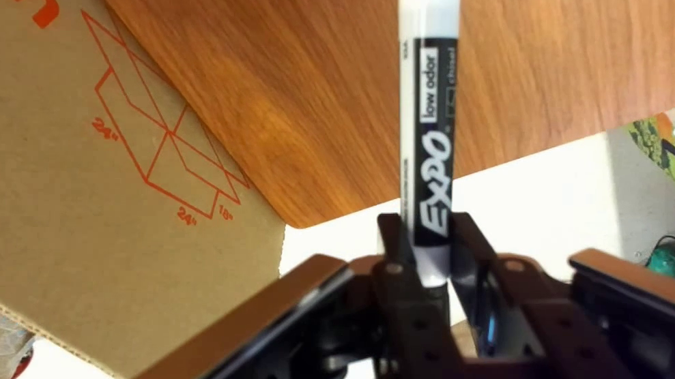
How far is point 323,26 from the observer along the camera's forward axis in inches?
11.08

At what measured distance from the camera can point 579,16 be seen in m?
0.272

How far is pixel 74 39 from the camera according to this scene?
0.822ft

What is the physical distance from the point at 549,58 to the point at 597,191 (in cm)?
129.6

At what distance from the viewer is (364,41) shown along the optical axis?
0.941 ft

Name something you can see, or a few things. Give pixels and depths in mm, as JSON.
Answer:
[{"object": "marker", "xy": [429, 100], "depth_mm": 153}]

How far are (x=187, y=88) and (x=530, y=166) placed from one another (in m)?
1.236

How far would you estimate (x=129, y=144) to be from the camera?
26.6cm

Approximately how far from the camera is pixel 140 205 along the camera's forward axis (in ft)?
0.853

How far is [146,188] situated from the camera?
0.267 m

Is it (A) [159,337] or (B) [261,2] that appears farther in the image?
(B) [261,2]

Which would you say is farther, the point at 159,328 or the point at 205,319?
the point at 205,319

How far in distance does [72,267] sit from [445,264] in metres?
0.153

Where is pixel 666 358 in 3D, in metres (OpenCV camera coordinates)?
(0.072, 0.037, 0.109)

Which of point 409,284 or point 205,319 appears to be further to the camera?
point 205,319

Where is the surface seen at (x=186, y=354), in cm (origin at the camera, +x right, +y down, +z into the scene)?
(-2.9, 3.2, 9.7)

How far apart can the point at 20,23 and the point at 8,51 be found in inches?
0.71

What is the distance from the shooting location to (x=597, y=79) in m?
0.297
